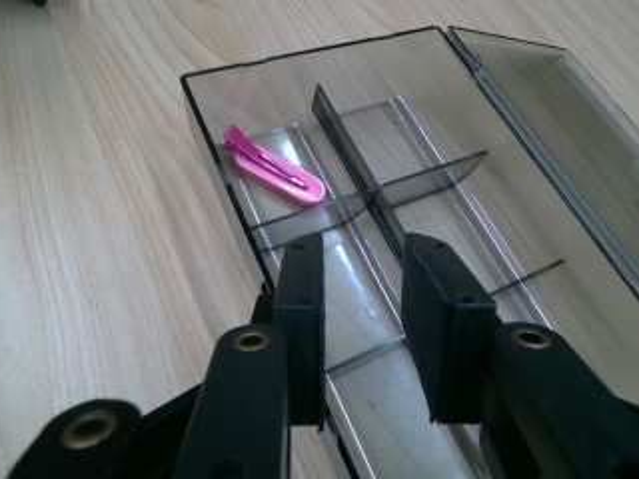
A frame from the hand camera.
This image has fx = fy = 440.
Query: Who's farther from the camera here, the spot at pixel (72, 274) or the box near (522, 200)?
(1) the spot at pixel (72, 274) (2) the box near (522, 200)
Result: (2)
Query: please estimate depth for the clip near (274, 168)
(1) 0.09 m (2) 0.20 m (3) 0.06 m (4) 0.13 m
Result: (2)
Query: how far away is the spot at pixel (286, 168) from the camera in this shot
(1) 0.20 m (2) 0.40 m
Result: (1)
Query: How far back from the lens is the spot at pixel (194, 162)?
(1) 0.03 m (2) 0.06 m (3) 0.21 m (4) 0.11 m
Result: (3)
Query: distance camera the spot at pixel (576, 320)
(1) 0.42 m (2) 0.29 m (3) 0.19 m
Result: (3)
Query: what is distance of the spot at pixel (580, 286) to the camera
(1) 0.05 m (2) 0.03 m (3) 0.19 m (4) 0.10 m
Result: (3)
